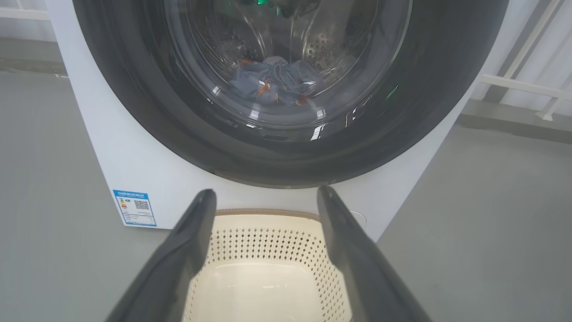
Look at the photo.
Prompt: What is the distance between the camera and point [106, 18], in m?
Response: 0.243 metres

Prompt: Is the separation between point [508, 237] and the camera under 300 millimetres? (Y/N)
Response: N

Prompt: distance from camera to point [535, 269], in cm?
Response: 60.0 centimetres

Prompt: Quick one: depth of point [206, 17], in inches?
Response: 12.4 inches

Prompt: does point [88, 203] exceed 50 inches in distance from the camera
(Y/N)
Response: N

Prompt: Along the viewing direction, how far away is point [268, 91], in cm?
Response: 38.8 centimetres

